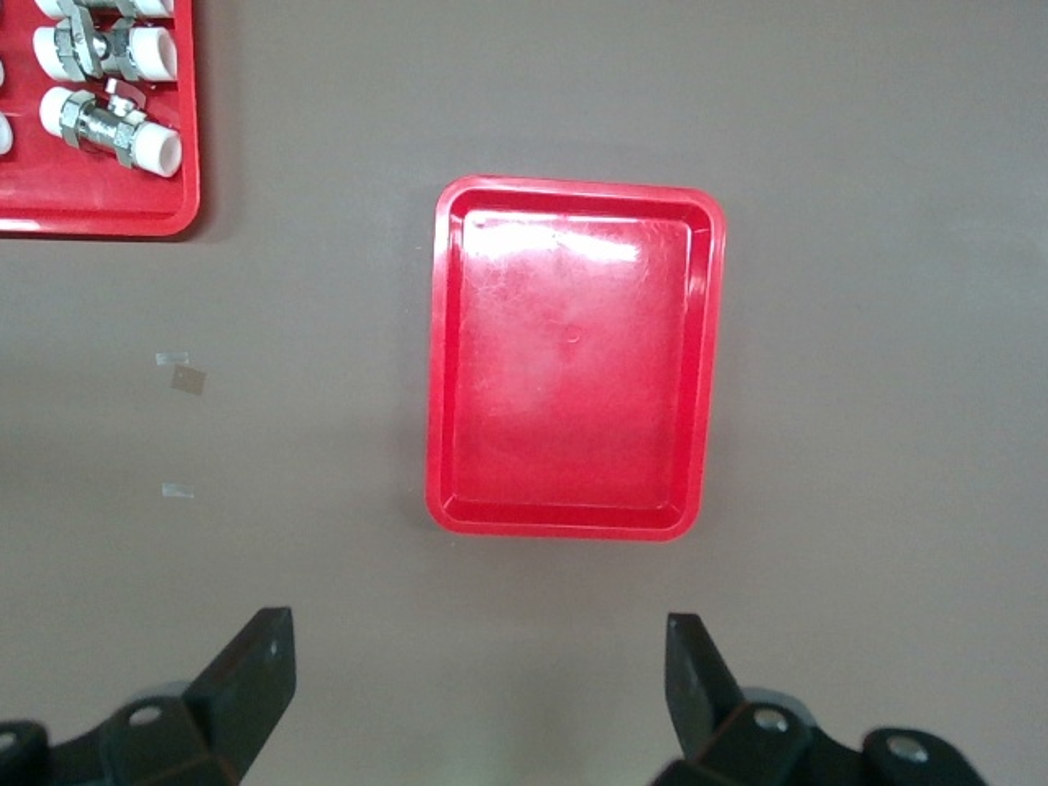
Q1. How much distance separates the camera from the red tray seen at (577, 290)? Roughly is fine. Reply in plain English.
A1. Along the camera's viewing axis, the red tray seen at (577, 290) is 24 in out.

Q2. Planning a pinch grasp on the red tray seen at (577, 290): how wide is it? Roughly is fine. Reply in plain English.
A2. The true width of the red tray seen at (577, 290) is 10 in.

